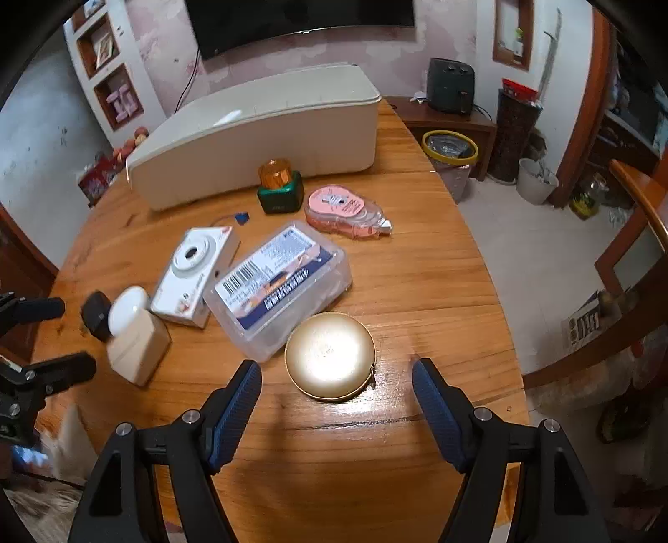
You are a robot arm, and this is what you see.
Is the round gold tin @ [330, 355] in front of the bin @ [451, 159], as seen from the camera? (Y/N) Answer: Y
What's the distance to the pink tape dispenser @ [347, 211] from the camera position (centimetres)? Answer: The pink tape dispenser @ [347, 211] is at a depth of 18.8cm.
Does the camera see the long cream storage box @ [259, 134] at a greater distance than the spot at [256, 483]? (Y/N) Answer: Y
Okay, the spot at [155, 246] versus the spot at [509, 269]: which one's closer to the camera? Answer: Weighing the spot at [155, 246] against the spot at [509, 269] for camera distance, the nearer is the spot at [155, 246].
How far is the spot at [205, 94] from where the picture was taken (centimetres)? Answer: The spot at [205, 94] lies at roughly 90.7cm from the camera.
When you look at this picture and think about how far things are from the camera, which would you say is nearer, the spot at [475, 219] or the spot at [277, 191]? Answer: In the depth comparison of the spot at [475, 219] and the spot at [277, 191], the closer one is the spot at [277, 191].
